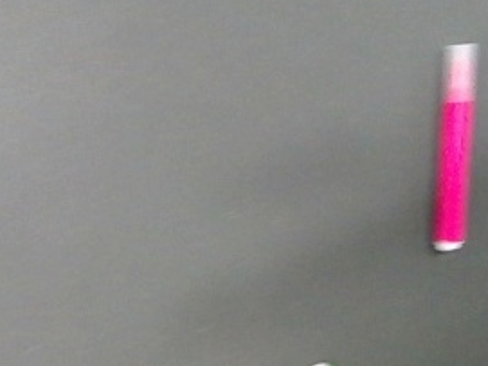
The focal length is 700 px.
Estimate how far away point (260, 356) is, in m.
0.49
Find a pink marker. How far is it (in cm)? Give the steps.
Pixel: (451, 226)
Endpoints: (448, 250), (463, 43)
Size in pixels = sqrt((463 - 448)**2 + (250 - 43)**2) = 208 px
Actual size ~ 13.2 cm
Distance from the camera = focal length * actual size / size in pixels = 700 * 13.2 / 208 = 44.4 cm
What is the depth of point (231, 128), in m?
0.45
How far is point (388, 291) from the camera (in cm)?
47.9
